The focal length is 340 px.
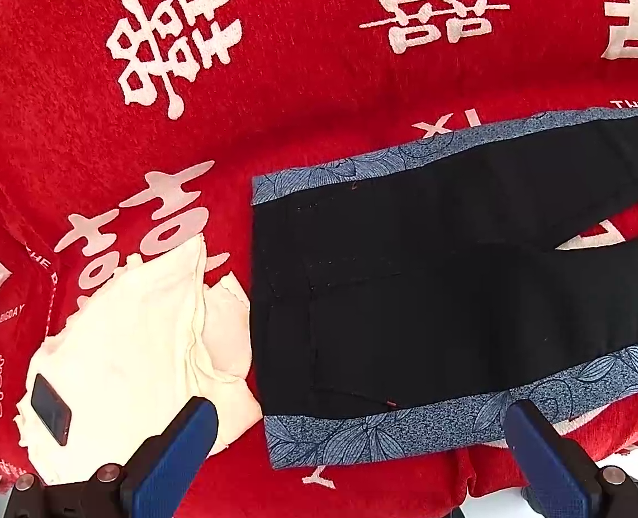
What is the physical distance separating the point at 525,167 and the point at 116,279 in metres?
0.609

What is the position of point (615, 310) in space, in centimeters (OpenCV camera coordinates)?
(28.7, 4.1, 23.9)

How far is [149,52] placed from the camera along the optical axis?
0.338 m

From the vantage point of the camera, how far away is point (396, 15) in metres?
0.327

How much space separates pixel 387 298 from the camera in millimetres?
331

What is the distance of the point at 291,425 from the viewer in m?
0.311

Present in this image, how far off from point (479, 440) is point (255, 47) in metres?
0.489

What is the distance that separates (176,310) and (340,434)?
26.3cm

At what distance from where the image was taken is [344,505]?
292 mm

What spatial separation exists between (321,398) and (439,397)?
0.113 metres

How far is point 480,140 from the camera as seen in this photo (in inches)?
15.24

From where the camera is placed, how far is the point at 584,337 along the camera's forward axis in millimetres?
245

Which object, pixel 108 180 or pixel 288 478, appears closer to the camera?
pixel 288 478

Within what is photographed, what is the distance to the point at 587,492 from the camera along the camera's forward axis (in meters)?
0.047

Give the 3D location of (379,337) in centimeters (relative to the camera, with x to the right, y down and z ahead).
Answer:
(5.8, 7.5, 31.9)

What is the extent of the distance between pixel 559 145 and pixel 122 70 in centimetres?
56.2

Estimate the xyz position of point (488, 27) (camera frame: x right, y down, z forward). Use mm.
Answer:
(202, -305, 326)

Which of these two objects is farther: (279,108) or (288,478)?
(279,108)

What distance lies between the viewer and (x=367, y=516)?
0.286m

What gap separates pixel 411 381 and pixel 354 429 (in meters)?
0.071

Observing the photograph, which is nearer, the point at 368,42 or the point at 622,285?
the point at 622,285
